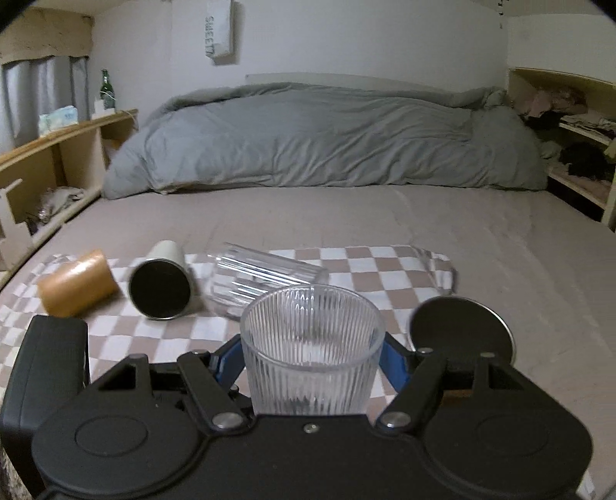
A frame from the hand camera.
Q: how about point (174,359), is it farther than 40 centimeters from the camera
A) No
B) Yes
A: A
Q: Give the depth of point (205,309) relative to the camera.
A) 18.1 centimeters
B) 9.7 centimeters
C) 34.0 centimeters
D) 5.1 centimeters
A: C
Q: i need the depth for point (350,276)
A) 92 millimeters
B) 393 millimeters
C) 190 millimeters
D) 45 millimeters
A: B
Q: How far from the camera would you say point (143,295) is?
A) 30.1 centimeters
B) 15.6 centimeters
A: A
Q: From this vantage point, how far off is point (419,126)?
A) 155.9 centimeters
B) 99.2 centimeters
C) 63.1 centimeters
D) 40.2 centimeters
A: B
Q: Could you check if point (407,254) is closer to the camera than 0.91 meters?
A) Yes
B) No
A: A
